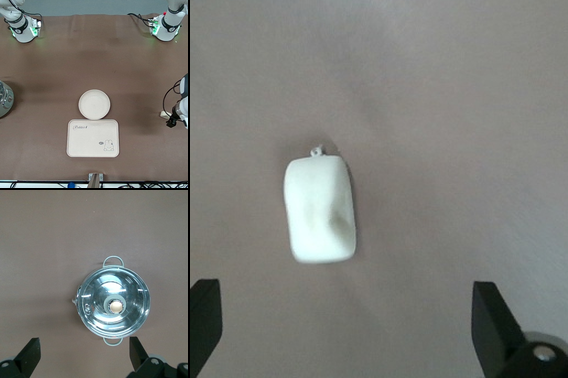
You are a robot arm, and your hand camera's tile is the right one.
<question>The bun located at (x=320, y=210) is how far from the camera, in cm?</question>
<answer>About 24.5 centimetres from the camera.</answer>
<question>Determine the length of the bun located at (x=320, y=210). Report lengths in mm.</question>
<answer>It's about 71 millimetres long.</answer>
